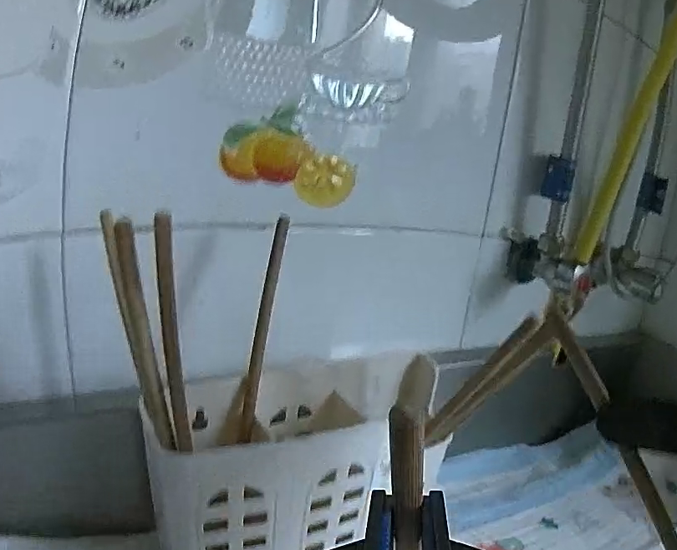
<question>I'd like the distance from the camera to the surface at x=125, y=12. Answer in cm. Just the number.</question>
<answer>26.4</answer>
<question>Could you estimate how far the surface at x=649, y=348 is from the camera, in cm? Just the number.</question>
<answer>57.7</answer>
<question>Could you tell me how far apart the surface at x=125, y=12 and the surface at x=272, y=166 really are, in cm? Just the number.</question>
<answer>14.4</answer>
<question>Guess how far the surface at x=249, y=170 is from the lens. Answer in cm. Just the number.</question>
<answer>33.1</answer>
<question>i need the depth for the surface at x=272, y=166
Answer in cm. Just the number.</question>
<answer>33.7</answer>
